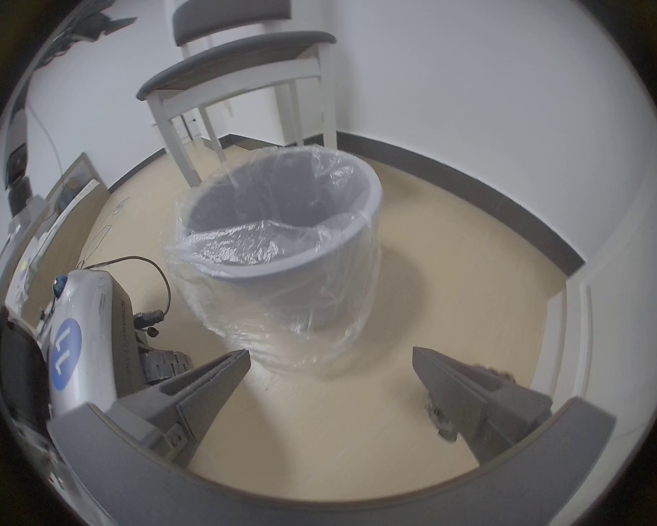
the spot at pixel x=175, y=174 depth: 0.950 m.
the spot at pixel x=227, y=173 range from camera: 0.212 m.
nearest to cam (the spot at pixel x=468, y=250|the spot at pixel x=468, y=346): The spot at pixel x=468, y=346.
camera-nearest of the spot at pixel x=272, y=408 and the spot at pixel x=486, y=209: The spot at pixel x=272, y=408.
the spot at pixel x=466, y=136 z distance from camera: 0.391 m.
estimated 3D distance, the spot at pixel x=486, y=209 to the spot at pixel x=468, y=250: 0.251 m.
